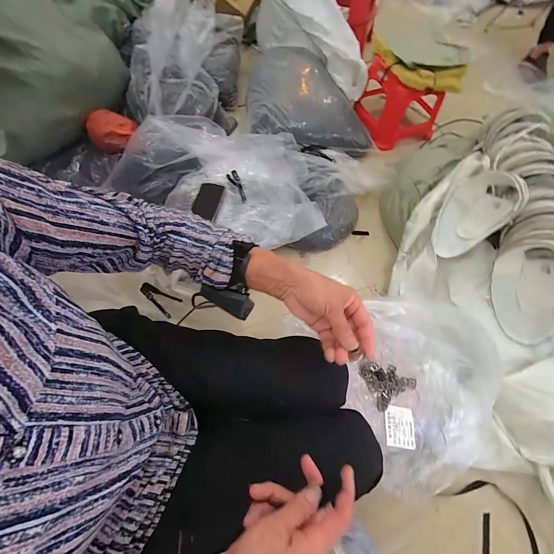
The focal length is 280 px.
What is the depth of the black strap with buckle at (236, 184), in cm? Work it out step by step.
Edge pixels: (227, 173), (245, 201)
Actual size ≈ 10.5 cm
Apparent size = √((245 - 227)² + (201 - 173)²) = 33 px
Distance from the camera = focal length × actual size / apparent size = 280 × 10.5 / 33 = 89.1 cm
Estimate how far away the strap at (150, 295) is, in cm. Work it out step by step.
Edge pixels: (140, 288), (182, 301)
Actual size ≈ 13.2 cm
Apparent size = √((182 - 140)² + (301 - 288)²) = 44 px
Distance from the camera = focal length × actual size / apparent size = 280 × 13.2 / 44 = 84.0 cm
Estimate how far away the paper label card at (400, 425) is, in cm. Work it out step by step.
Edge pixels: (398, 406), (401, 448)
Actual size ≈ 8.5 cm
Apparent size = √((401 - 398)² + (448 - 406)²) = 42 px
Distance from the camera = focal length × actual size / apparent size = 280 × 8.5 / 42 = 56.7 cm
